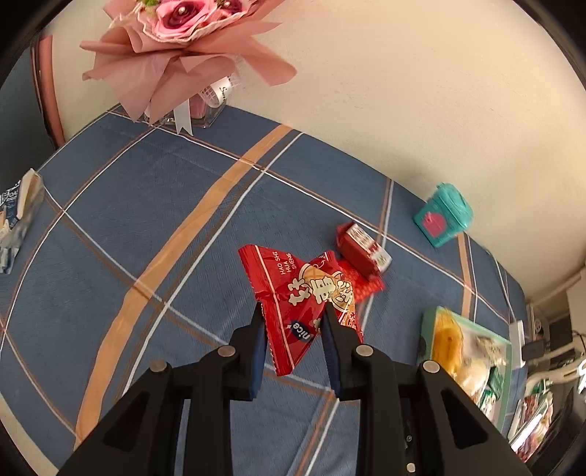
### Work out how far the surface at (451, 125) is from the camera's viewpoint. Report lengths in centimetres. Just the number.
26.9

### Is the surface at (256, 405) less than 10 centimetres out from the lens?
no

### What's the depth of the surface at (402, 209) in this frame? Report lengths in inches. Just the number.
14.4

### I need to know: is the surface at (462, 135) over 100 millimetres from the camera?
yes

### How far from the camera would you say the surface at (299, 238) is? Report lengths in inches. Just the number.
10.9

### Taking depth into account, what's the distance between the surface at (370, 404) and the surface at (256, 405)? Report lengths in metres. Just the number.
0.174

